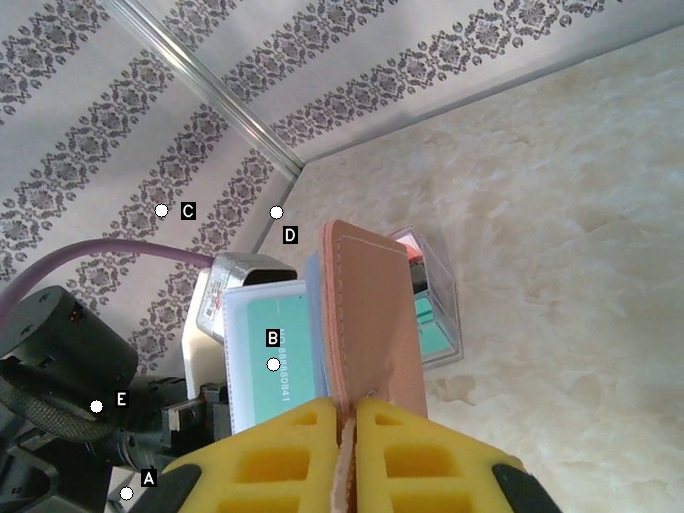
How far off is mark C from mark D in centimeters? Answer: about 23.9 cm
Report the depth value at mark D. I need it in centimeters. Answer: about 91.9 cm
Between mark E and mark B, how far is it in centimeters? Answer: about 12.8 cm
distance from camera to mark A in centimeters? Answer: about 64.5 cm
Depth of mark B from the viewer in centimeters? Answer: about 15.4 cm
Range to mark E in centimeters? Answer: about 21.9 cm
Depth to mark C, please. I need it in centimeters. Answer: about 77.8 cm
